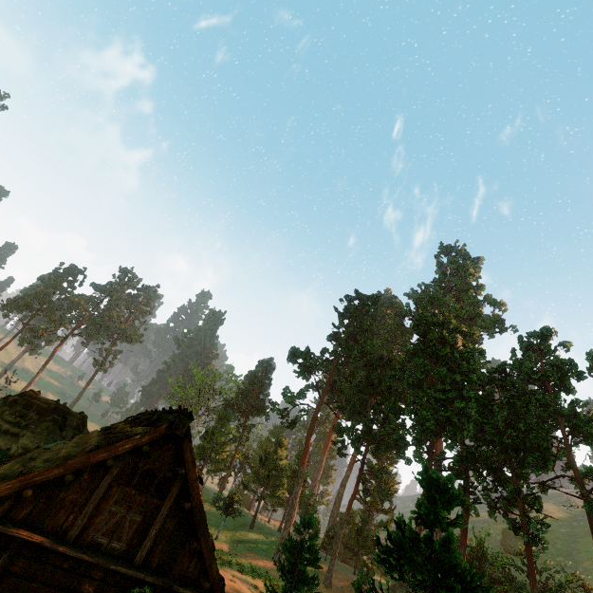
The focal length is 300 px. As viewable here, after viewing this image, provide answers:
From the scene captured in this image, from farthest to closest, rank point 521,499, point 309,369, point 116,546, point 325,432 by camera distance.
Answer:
point 325,432 → point 309,369 → point 521,499 → point 116,546

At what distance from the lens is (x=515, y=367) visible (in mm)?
32490

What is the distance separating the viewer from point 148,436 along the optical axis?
981cm

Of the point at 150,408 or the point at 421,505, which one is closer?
the point at 421,505

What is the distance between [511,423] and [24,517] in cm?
3496

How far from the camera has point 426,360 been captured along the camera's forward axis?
107 ft

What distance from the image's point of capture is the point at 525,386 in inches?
1289

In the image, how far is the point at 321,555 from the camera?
3879cm

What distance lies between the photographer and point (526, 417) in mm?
27663

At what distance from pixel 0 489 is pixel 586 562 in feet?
222

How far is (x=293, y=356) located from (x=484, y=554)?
3076cm

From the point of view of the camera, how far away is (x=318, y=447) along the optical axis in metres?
68.5

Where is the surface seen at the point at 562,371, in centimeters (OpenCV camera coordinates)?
(2738, 782, 3142)

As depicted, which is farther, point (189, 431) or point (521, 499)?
point (521, 499)

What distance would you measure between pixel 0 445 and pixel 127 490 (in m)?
14.0

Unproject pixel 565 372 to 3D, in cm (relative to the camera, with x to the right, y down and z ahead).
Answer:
(2768, 792, 3143)

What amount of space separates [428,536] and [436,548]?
74cm

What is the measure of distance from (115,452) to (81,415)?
1720 centimetres

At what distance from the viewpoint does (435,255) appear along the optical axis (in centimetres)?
6793

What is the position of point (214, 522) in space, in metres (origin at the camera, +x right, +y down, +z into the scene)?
(-10.19, 28.36, 37.67)

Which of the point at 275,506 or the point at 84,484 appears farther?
the point at 275,506

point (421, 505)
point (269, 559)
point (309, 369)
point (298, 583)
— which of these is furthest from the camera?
point (309, 369)

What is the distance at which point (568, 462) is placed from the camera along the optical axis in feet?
94.0
